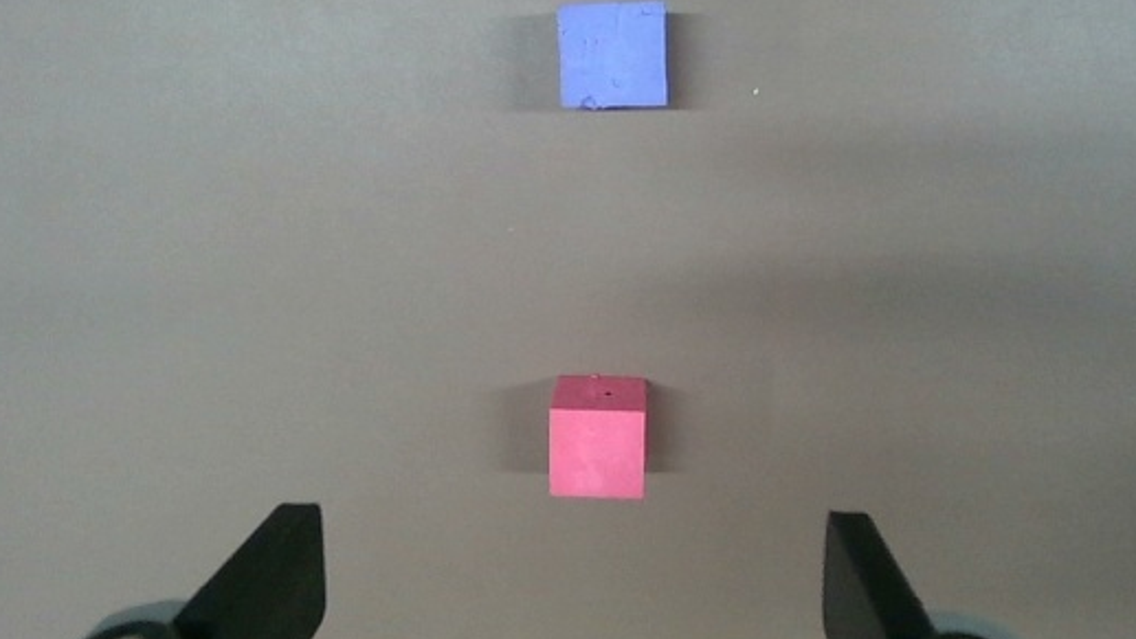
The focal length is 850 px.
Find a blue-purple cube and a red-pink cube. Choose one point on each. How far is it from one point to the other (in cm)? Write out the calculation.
Blue-purple cube: at (609, 40), depth ≈ 48.7 cm
Red-pink cube: at (600, 409), depth ≈ 53.4 cm
Difference in the image plane ≈ 22.0 cm
Depth difference = 53.4 - 48.7 = 4.7 cm
Straight-line distance = √(difference in the image plane² + depth difference²) = √(22.0² + 4.7²) = 22.5 cm
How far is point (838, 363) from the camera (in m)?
0.581
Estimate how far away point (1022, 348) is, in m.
0.578
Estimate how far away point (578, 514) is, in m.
0.602
